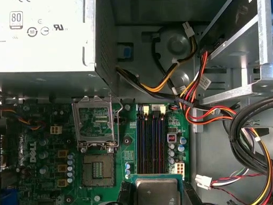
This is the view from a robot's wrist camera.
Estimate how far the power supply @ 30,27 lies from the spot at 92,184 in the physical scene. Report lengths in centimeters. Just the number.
19.8
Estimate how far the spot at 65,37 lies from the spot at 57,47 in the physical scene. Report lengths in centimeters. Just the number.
0.8
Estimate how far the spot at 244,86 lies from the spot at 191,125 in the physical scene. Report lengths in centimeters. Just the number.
13.5
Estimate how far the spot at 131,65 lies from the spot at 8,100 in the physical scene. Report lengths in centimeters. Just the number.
16.7
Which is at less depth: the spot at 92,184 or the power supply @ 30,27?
power supply @ 30,27
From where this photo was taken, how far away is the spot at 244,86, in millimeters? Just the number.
152
